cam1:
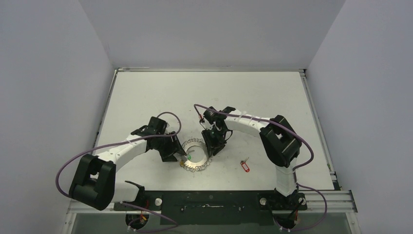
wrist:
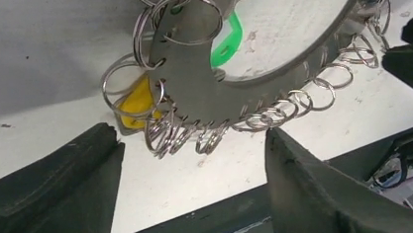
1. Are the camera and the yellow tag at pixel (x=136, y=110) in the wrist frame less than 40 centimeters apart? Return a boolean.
True
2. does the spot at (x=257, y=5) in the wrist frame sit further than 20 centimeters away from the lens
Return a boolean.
False
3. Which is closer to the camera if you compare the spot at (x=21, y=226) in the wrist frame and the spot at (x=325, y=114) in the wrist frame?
The spot at (x=21, y=226) in the wrist frame.
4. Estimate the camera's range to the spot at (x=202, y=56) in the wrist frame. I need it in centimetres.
16.4 centimeters.
